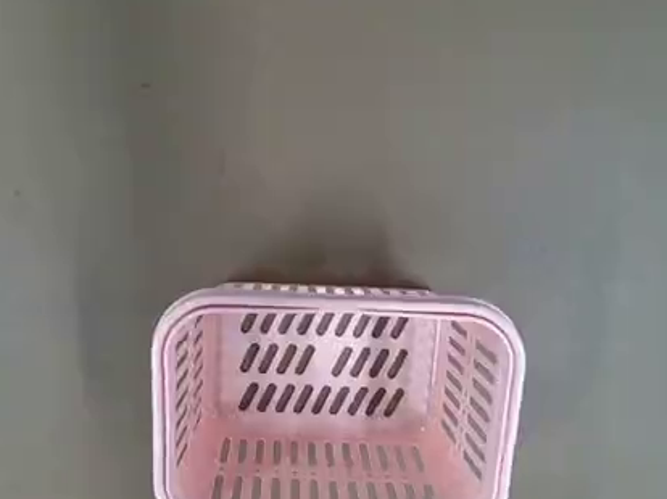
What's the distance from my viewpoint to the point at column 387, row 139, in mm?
581 mm

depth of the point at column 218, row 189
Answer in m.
0.578 m

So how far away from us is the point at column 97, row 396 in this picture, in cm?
60.4 cm

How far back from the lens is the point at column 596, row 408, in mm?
638 mm

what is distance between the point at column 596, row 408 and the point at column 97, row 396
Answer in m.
0.502 m

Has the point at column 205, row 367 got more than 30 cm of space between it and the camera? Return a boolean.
true

